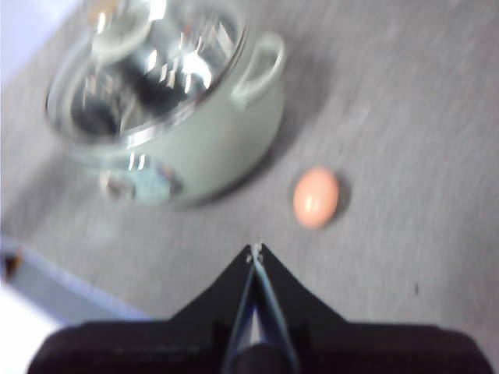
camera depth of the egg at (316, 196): 332 millimeters
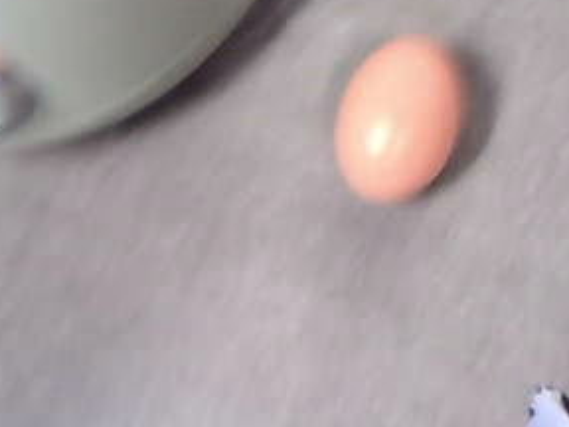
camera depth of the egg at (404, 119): 306 millimeters
